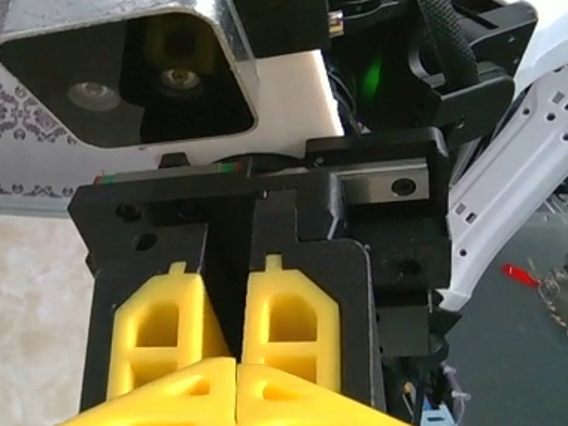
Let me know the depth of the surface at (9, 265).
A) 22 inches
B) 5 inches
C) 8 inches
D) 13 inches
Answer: A)
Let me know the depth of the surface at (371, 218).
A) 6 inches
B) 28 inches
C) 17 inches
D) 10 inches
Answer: A)
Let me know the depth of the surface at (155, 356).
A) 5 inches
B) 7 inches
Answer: A)
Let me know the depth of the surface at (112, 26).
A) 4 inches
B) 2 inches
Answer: A)
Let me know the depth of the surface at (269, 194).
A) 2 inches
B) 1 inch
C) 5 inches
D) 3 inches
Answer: C)
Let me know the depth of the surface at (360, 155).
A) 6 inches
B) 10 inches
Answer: A)
